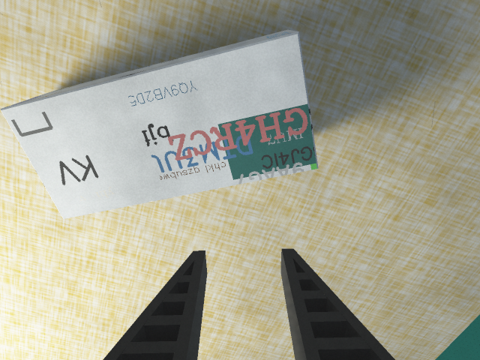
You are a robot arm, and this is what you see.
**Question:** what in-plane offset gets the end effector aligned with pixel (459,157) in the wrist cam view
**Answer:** right 6.0 inches; up 0.2 inches

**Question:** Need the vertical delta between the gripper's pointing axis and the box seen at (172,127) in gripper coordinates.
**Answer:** up 1.5 inches

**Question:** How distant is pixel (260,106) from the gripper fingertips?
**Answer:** about 3.0 inches

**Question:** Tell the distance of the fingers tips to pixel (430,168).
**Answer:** about 6.8 inches

